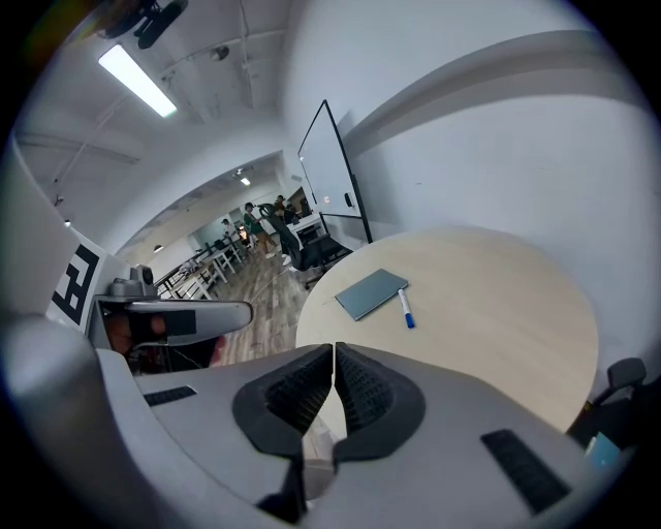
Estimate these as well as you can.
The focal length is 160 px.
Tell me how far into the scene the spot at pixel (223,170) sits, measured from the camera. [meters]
2.24 m, roughly.
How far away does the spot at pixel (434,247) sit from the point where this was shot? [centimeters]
About 64 cm from the camera.
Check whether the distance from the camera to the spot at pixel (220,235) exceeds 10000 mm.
nope
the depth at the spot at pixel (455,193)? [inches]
It's 28 in away.
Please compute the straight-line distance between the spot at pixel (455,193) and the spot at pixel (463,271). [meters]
Roughly 0.55 m.
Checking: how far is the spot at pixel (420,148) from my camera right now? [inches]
29 in from the camera.
